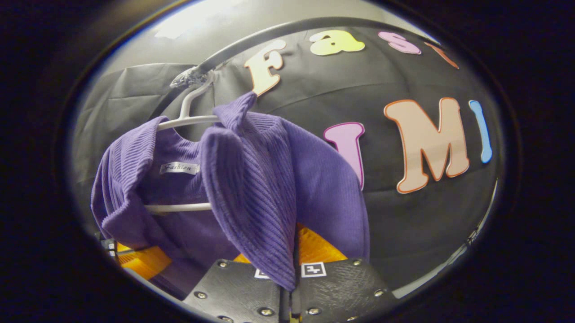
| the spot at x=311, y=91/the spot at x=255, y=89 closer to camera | The spot at x=311, y=91 |
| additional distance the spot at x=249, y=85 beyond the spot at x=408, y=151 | 272 millimetres |
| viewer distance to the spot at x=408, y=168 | 304 millimetres |
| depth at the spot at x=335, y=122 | 408 millimetres |
